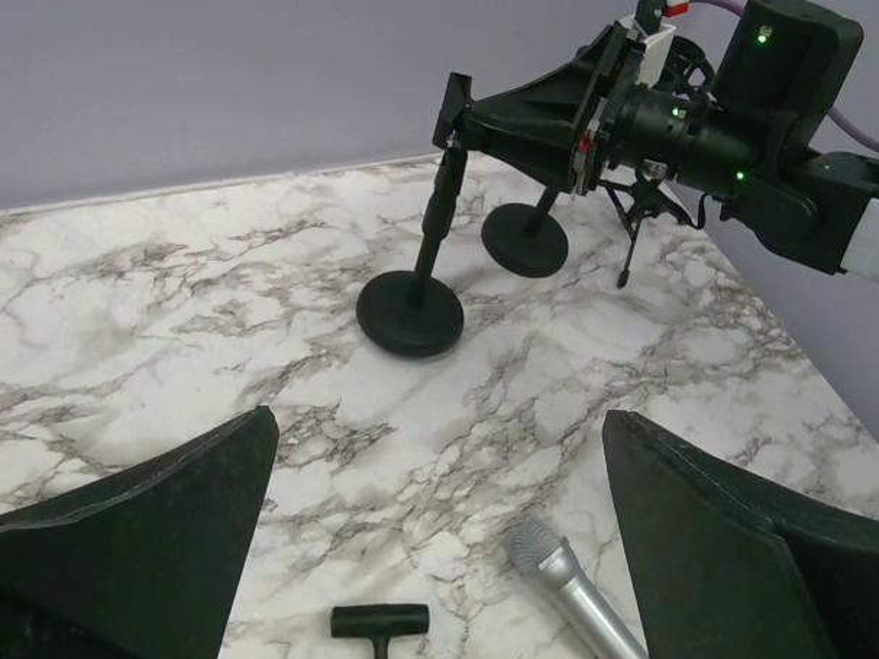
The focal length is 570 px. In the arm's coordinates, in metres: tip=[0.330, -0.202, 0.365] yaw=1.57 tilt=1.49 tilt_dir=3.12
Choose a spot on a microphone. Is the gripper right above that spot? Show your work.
Microphone: pixel (542, 553)
Spot straight below the gripper: (326, 629)
Gap right in the image ~ 0.159 m
Gap up in the image ~ 0.058 m
Image right, in the arm's axes = (cos(yaw), sin(yaw)) = (cos(1.57), sin(1.57)) = (0.001, 1.000)
Image up, in the arm's axes = (-sin(yaw), cos(yaw)) = (-1.000, 0.001)
Move = gap right * image right + gap up * image up = 0.159 * (0.001, 1.000) + 0.058 * (-1.000, 0.001) = (-0.058, 0.159) m
Goal = tip + move = (0.330, -0.202) + (-0.058, 0.159) = (0.272, -0.043) m
Distance to move = sqrt((-0.058)**2 + 0.159**2) = 0.169 m
Lined up (within 0.02 m)? 0.169 >= 0.02, so no
